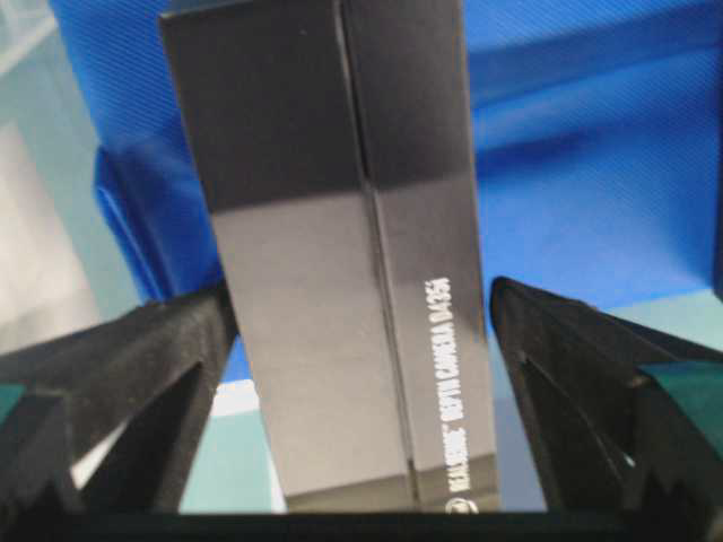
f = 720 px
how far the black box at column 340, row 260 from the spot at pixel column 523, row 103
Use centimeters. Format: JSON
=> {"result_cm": 11.0}
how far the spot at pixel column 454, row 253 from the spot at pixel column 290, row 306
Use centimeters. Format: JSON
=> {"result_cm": 3.4}
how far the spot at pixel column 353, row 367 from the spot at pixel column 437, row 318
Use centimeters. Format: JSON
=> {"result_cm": 2.1}
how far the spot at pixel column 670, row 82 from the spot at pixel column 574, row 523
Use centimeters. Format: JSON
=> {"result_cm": 17.8}
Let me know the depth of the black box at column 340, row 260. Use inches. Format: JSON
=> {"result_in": 5.5}
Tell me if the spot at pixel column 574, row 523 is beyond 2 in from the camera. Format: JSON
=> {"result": true}
